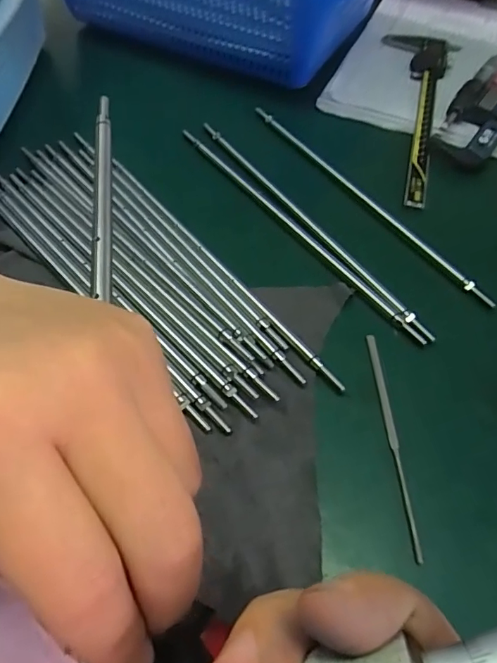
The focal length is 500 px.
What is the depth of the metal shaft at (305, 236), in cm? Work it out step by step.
Edge pixels: (202, 127), (433, 342)
Physical size ≈ 24.0 cm
Size in pixels = √((433 - 202)² + (342 - 127)²) = 316 px
Distance from the camera = focal length · physical size / size in pixels = 500 · 24.0 / 316 = 38.0 cm
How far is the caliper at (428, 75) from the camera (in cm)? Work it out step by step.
Edge pixels: (441, 40), (404, 206)
Physical size ≈ 16.2 cm
Size in pixels = √((441 - 404)² + (206 - 40)²) = 170 px
Distance from the camera = focal length · physical size / size in pixels = 500 · 16.2 / 170 = 47.6 cm
